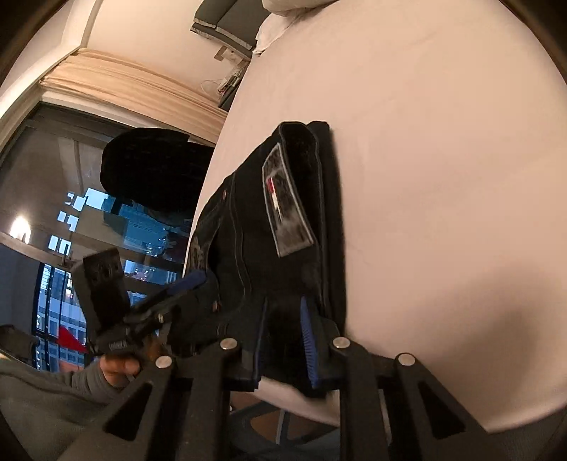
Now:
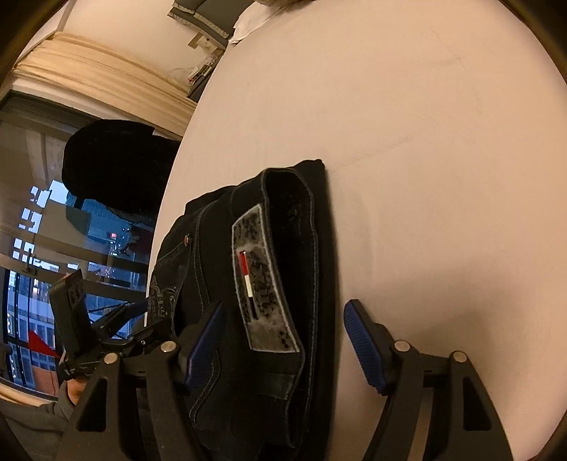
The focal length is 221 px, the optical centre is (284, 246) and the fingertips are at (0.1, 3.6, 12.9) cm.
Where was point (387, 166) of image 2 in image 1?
[382, 115]
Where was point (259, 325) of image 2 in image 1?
[283, 228]
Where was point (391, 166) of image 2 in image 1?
[384, 115]
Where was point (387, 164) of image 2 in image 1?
[381, 114]
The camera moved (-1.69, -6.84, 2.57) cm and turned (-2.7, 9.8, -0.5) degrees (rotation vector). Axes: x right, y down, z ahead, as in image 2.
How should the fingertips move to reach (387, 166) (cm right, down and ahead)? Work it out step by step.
Same point in image 1: (382, 115)
Lens distortion: too large to triangulate
Depth by eye ≈ 14.1 cm
Right of the camera ≈ 7.6 cm
Down from the camera ≈ -5.9 cm
Offset = (right, down, depth) - fingertips = (7.6, -5.9, 14.1) - (0.1, 3.6, 12.9) = (7.5, -9.5, 1.2) cm
Between the fingers? no
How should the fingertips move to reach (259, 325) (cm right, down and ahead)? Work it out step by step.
Same point in image 1: (283, 228)
Lens distortion: small
Corrected for the turn = (283, 228) rotated by (2.7, -9.8, 0.5) degrees = (245, 217)
Shift in y = 217 - 325 = -108 px
Pixels from centre = 217 - 246 = -29 px
Depth = (focal length · move down - pixels from centre · move ahead) / shift = (221 · (-6.84) - (-29) · 2.57) / (-108) = (-1511.64 - (-74.53)) / (-108) = -1437.11 / (-108) = 13.3 cm
Right of the camera ≈ -1.6 cm
Down from the camera ≈ 5.0 cm
Offset = (right, down, depth) - fingertips = (-1.6, 5.0, 13.3) - (0.1, 3.6, 12.9) = (-1.7, 1.4, 0.4) cm
Between the fingers? maybe
